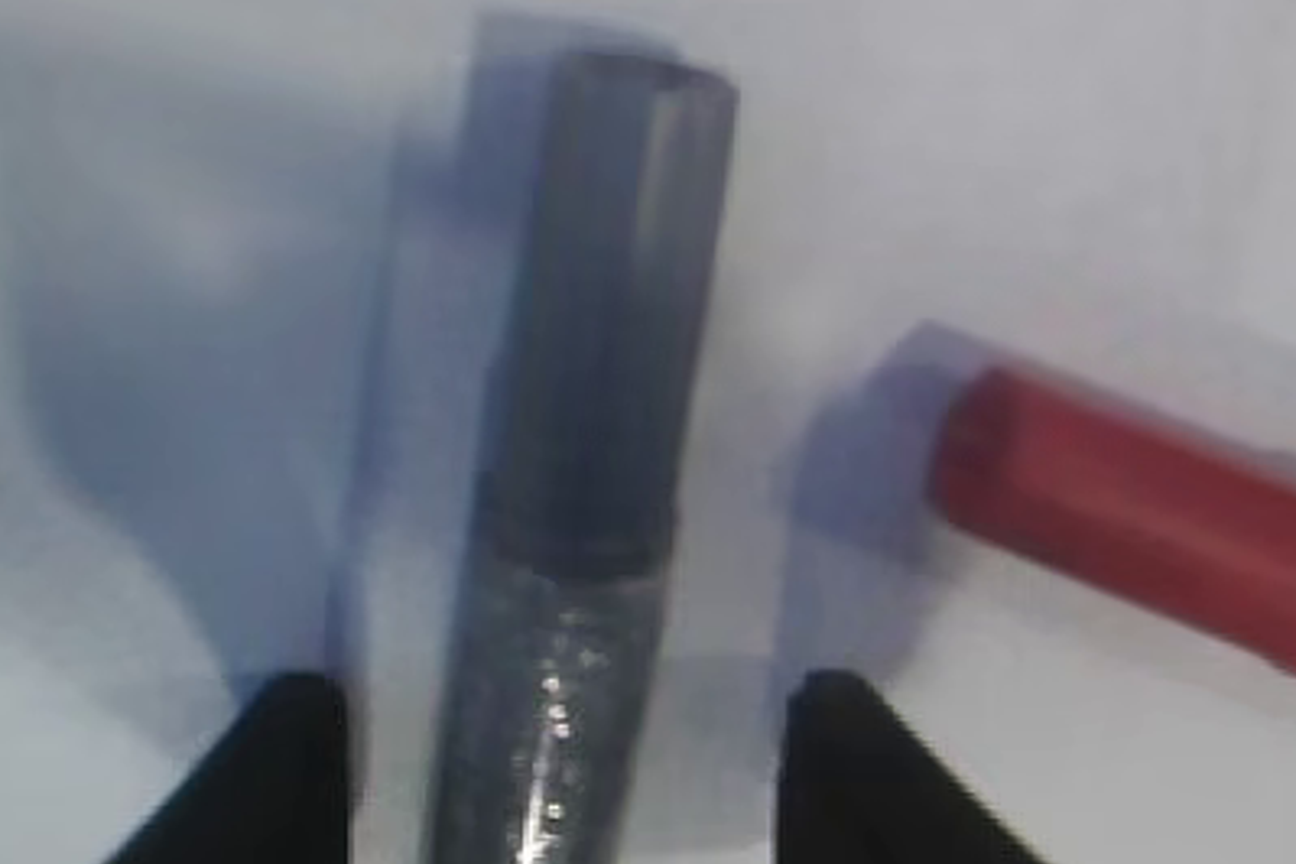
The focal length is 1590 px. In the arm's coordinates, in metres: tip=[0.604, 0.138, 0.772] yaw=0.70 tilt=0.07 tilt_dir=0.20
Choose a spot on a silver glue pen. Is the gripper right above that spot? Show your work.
Silver glue pen: at (550, 709)
Going straight down, the gripper lands at: (564, 786)
Gap right in the picture ~ -0.002 m
Gap up in the picture ~ 0.012 m
Picture right, in the arm's axes = (cos(yaw), sin(yaw)) = (cos(0.70), sin(0.70)) = (0.765, 0.644)
Picture up, in the arm's axes = (-sin(yaw), cos(yaw)) = (-0.644, 0.765)
Move = gap right * picture right + gap up * picture up = -0.002 * (0.765, 0.644) + 0.012 * (-0.644, 0.765) = (-0.009, 0.008) m
New position = tip + move = (0.604, 0.138) + (-0.009, 0.008) = (0.595, 0.146) m
Length of the move = sqrt((-0.009)**2 + 0.008**2) = 0.012 m
Lined up (within 0.02 m)? 0.012 < 0.02, so yes
